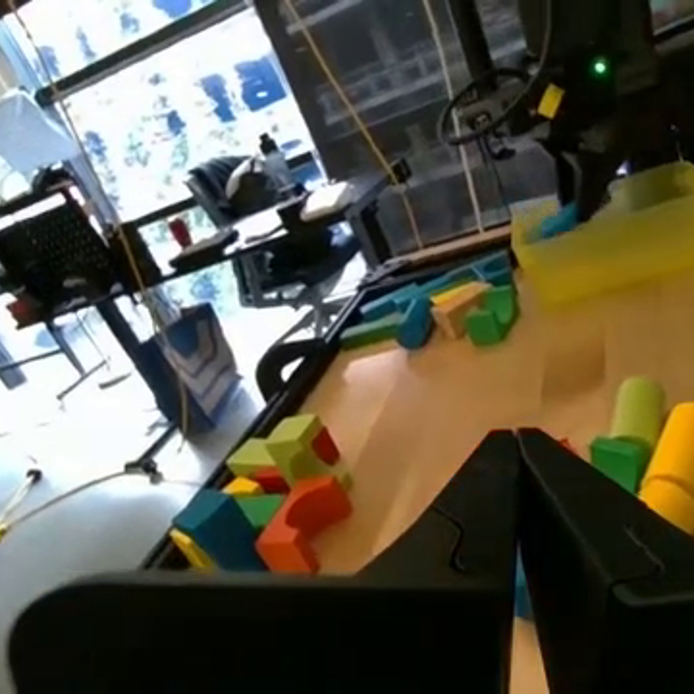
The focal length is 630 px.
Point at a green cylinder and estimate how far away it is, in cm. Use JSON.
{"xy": [640, 394], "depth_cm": 37.2}
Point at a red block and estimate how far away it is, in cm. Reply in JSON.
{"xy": [315, 507], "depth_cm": 40.5}
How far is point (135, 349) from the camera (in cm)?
276.2
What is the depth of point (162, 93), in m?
3.393
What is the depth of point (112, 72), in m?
3.355
